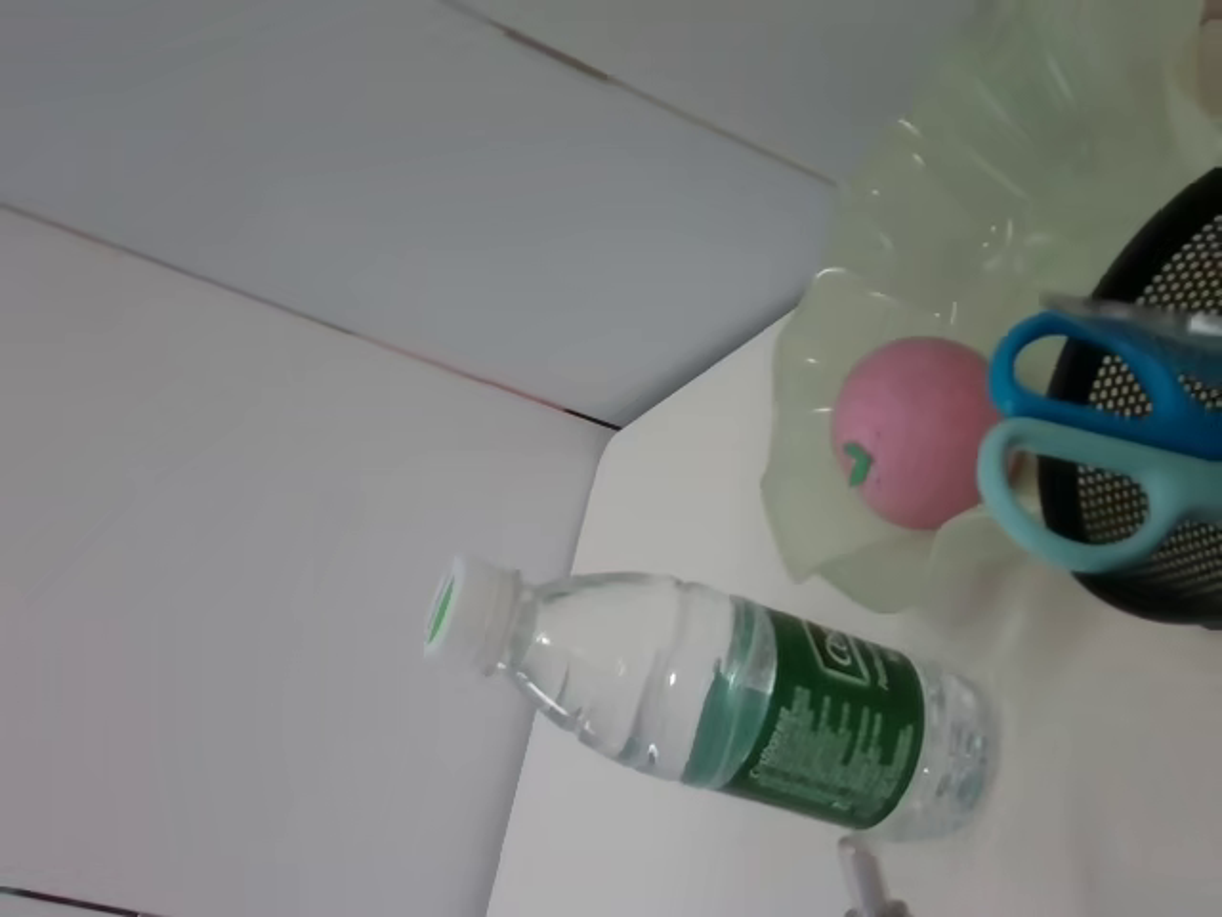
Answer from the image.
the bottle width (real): 5.6 cm
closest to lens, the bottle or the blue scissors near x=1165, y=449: the blue scissors
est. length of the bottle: 17.8 cm
